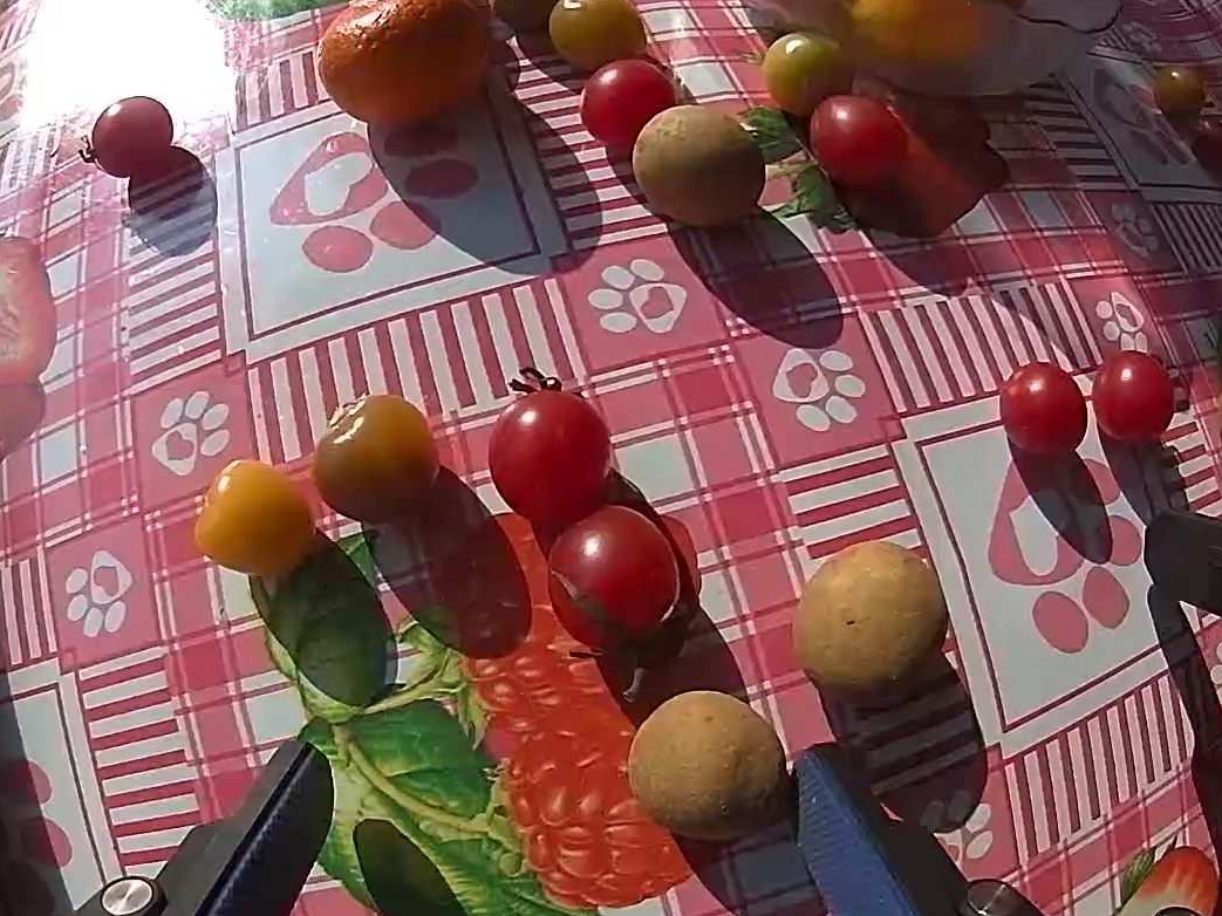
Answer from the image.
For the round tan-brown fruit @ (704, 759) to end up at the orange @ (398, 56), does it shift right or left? left
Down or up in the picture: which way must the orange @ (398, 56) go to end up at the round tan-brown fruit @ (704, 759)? down
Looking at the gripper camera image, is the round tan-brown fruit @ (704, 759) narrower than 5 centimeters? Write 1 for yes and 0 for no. 1
